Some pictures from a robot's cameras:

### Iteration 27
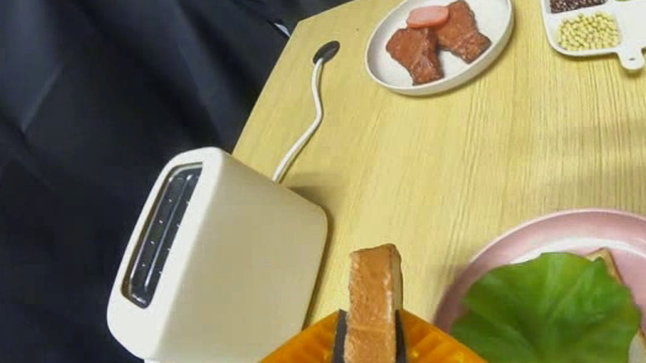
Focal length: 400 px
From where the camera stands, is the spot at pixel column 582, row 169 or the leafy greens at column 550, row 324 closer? the leafy greens at column 550, row 324
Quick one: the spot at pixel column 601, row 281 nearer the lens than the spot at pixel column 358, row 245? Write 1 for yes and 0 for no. 1

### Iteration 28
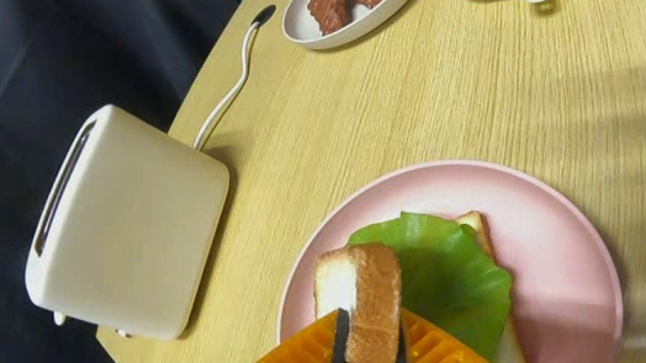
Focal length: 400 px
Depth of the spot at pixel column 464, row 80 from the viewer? roughly 11.0 in
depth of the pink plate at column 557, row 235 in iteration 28 roughly 6.9 in
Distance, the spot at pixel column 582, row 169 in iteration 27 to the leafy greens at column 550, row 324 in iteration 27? roughly 5.8 in
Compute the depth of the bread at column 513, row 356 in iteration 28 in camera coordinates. roughly 6.4 in
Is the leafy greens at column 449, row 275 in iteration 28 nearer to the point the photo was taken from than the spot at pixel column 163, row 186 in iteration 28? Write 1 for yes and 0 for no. 1
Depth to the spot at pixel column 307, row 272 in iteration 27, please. roughly 15.1 in
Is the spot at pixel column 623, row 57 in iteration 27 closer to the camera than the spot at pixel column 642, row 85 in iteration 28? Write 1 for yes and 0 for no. 0
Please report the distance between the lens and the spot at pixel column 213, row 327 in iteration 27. roughly 11.9 in
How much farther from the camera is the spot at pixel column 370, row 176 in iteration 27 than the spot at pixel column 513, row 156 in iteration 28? 8.1 in
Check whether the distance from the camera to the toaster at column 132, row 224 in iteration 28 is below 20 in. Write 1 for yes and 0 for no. 1
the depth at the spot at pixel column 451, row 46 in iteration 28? roughly 11.9 in
